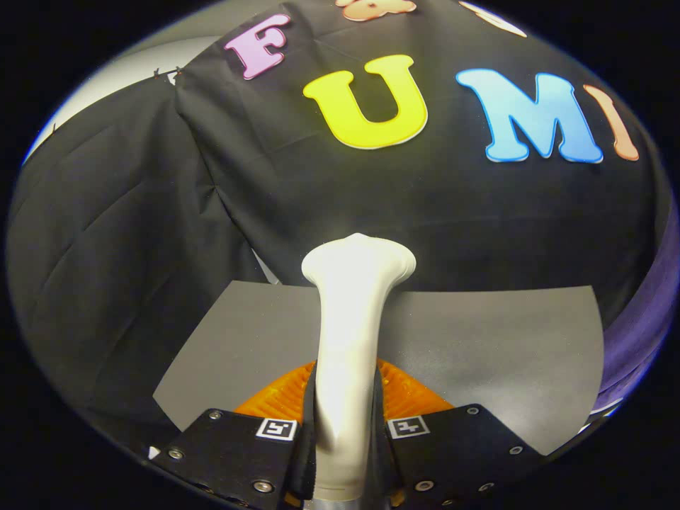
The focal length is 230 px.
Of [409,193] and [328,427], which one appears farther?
[409,193]

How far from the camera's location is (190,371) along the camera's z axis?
0.25 metres

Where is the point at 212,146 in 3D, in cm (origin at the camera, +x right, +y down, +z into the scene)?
(-43.3, -43.4, 62.6)

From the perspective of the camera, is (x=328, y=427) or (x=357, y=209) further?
(x=357, y=209)

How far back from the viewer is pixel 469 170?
0.50 meters

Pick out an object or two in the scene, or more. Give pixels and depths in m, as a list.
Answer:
- black cloth wall (418, 205): 0.623 m
- flat grey sheet (503, 347): 0.149 m

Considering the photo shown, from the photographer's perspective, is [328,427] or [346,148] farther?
[346,148]

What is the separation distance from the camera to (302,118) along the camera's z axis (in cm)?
55.1

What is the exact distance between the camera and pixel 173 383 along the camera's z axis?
241mm

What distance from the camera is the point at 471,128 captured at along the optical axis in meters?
0.42

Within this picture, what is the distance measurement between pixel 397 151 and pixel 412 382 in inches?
23.76

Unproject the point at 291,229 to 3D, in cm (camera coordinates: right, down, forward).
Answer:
(-17.2, -10.4, 81.0)

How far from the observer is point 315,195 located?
27.84 inches

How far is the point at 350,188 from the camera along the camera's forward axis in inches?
26.05

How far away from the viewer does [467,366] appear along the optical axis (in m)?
0.15

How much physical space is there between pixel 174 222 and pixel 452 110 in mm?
906

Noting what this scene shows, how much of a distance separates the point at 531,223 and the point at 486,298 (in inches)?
20.00

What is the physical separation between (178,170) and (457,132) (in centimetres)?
85.9
